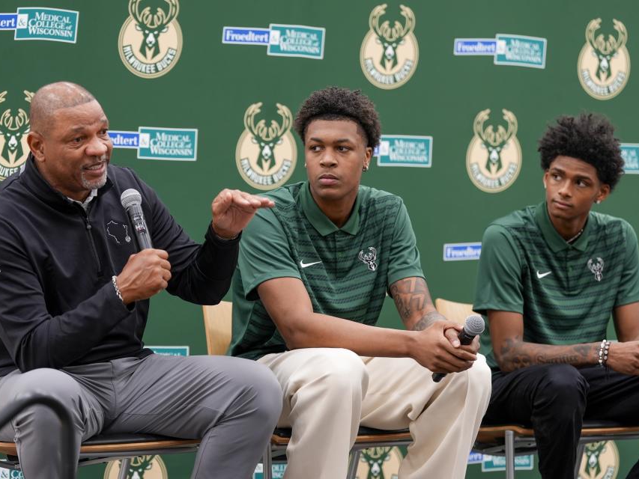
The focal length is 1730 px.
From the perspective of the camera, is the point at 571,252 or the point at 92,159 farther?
the point at 571,252

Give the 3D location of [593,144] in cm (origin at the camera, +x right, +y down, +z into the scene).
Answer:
(106, -37, 670)

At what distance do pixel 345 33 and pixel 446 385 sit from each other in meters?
3.06

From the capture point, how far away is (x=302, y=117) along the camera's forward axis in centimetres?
621

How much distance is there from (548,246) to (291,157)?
163 cm

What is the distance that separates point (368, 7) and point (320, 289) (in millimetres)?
2549

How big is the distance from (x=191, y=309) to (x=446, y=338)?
2.73 meters

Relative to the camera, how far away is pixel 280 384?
5.14 metres

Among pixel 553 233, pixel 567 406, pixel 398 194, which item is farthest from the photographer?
pixel 398 194

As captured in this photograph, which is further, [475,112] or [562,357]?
[475,112]

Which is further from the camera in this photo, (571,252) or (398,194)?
(398,194)

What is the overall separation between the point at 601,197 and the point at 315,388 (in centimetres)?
231

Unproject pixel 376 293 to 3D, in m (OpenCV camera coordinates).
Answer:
(0.20, 0.19, 6.04)

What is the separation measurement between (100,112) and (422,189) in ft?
10.6

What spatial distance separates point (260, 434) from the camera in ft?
15.5

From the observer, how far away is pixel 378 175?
7987 mm

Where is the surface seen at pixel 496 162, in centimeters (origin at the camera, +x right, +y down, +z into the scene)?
(85, -37, 829)

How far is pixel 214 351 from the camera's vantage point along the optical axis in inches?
248

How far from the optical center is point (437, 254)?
8.12m

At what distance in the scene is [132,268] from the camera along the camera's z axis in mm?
4588

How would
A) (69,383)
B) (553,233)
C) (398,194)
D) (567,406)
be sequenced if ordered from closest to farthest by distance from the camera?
(69,383) < (567,406) < (553,233) < (398,194)

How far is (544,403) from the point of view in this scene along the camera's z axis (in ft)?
18.5

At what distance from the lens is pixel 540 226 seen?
6681 mm
